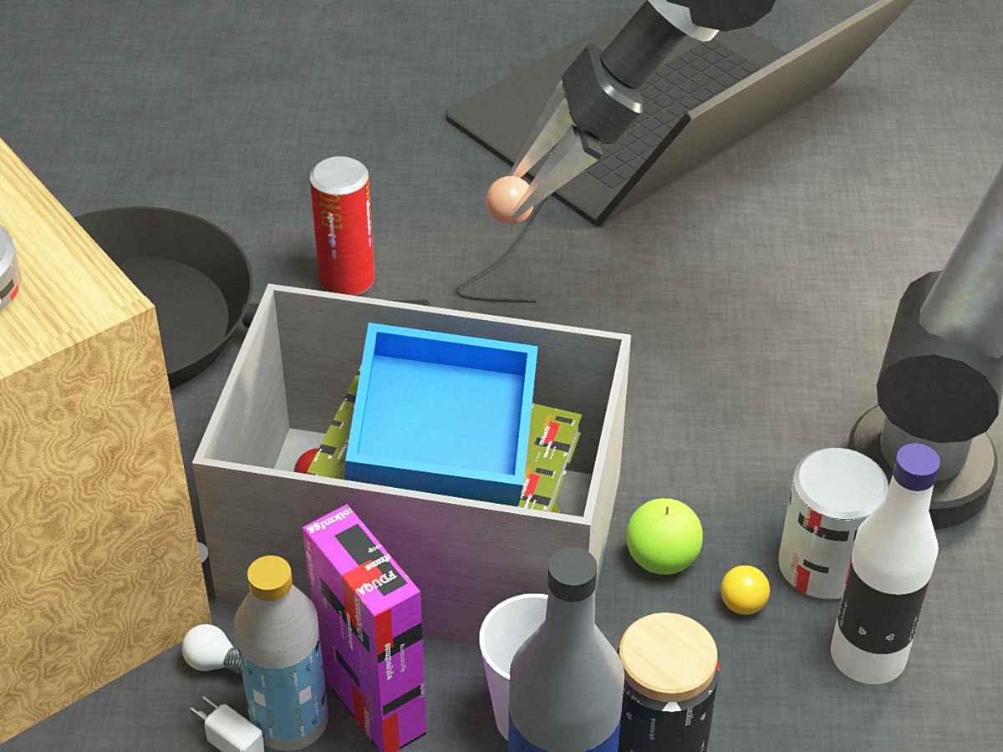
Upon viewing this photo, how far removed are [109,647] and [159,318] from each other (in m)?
0.403

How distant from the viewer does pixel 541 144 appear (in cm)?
149.2

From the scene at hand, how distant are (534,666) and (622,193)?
2.215ft

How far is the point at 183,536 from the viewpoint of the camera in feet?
4.462

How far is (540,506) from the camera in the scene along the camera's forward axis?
1.383 meters

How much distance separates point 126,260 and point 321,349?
326 millimetres

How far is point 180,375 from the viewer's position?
1.604 metres

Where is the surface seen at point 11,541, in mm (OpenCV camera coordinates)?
(-338, 114, 1246)

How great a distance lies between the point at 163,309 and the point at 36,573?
1.522 feet

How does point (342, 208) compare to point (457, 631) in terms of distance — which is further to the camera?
point (342, 208)

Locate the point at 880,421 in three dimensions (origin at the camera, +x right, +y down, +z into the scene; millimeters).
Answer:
(327, 39, 1561)

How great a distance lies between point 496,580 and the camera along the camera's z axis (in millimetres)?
1372

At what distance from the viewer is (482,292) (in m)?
1.723

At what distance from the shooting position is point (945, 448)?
148.5cm

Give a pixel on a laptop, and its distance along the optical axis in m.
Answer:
(667,101), 1.912 m

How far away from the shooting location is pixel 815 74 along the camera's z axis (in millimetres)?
1813

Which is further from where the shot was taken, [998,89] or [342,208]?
[998,89]
